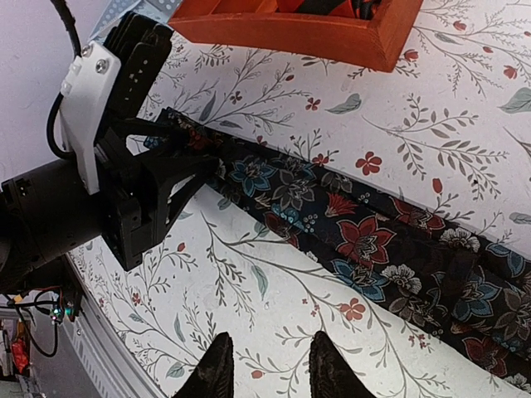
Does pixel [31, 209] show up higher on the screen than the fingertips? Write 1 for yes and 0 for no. 1.
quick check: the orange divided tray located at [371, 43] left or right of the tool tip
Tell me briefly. The orange divided tray located at [371, 43]? right.
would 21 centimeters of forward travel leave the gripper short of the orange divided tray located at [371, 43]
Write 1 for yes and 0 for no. 0
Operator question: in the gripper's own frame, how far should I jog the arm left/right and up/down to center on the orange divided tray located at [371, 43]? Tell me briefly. Go 6.8 centimeters to the right and 11.1 centimeters up.
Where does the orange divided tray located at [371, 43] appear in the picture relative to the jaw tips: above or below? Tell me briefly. In the picture, the orange divided tray located at [371, 43] is above the jaw tips.
